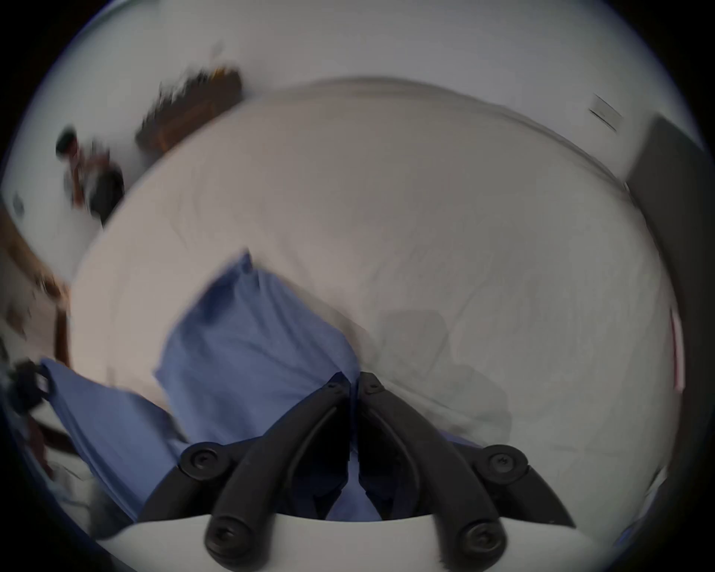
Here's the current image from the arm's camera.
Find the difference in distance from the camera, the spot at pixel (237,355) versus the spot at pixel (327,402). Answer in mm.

76 mm

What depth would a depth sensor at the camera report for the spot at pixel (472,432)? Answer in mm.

112 mm

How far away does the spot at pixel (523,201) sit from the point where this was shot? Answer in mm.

215 mm

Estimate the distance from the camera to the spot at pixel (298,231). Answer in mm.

212 mm

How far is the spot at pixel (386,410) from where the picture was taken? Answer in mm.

74 mm

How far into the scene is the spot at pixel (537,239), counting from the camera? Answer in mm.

183 mm

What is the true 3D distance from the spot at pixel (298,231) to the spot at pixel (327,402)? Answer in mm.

177 mm

